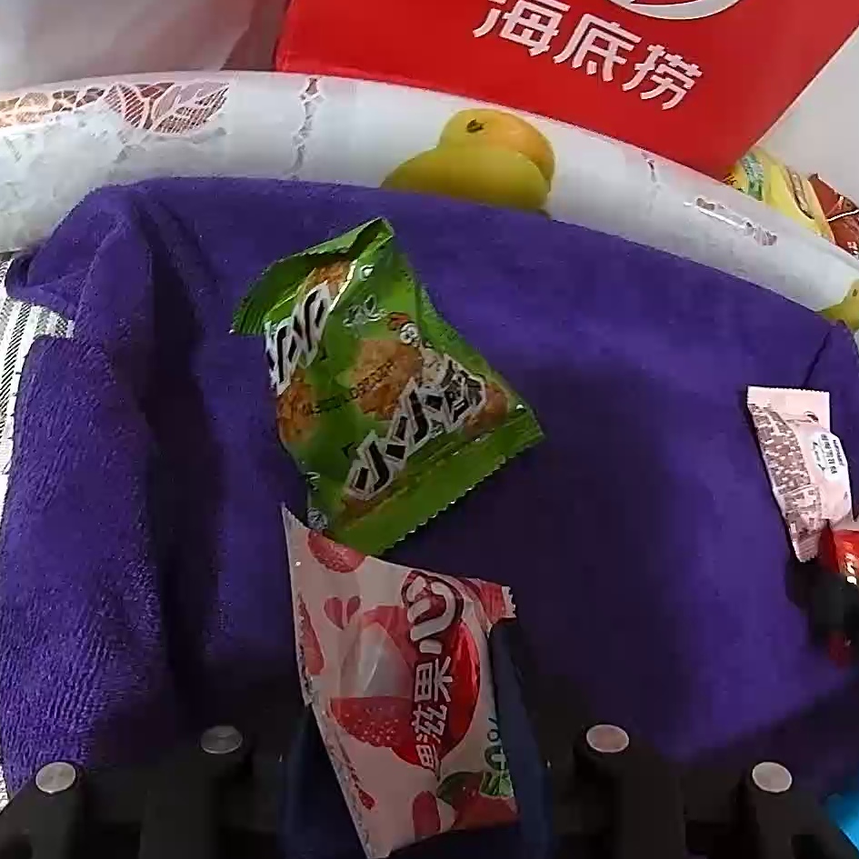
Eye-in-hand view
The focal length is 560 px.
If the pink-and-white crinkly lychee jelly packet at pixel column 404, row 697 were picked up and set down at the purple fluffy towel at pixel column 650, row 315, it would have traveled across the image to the right.
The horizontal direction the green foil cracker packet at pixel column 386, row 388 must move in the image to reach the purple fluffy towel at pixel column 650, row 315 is right.
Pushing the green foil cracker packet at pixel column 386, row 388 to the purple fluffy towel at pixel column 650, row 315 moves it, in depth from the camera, farther
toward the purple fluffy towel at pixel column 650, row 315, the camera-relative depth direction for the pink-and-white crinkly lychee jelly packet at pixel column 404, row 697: farther
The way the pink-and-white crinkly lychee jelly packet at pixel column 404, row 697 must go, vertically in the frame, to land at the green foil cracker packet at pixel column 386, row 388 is up.
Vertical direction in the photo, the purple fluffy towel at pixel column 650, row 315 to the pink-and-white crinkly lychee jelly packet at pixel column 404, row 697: down.
